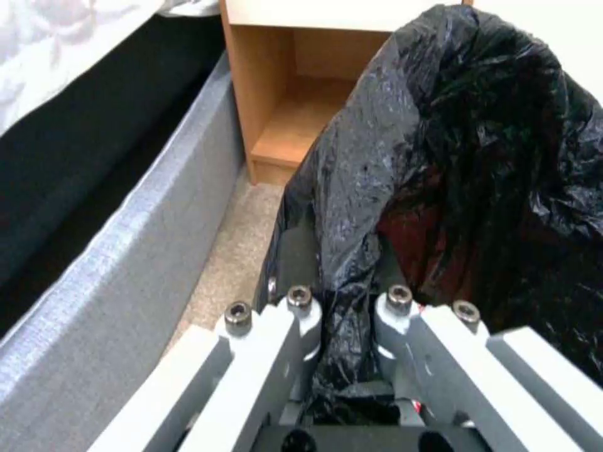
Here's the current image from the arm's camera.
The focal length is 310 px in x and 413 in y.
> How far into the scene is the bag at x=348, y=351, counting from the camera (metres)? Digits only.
0.091
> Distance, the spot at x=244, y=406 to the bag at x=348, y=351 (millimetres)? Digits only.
38
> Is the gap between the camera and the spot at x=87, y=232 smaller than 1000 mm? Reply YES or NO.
YES
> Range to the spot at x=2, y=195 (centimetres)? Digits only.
30.6
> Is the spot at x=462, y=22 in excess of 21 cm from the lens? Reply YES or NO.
NO
